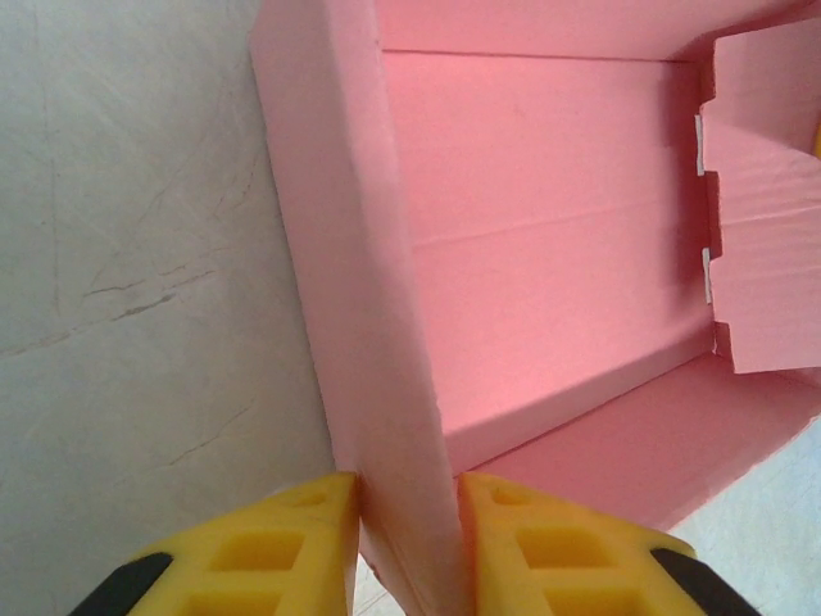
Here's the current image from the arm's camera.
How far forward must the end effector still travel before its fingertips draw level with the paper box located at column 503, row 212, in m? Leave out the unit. 0.058
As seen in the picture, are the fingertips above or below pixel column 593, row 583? above
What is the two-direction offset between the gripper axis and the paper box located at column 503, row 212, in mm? right 25, up 38
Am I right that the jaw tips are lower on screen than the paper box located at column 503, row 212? yes
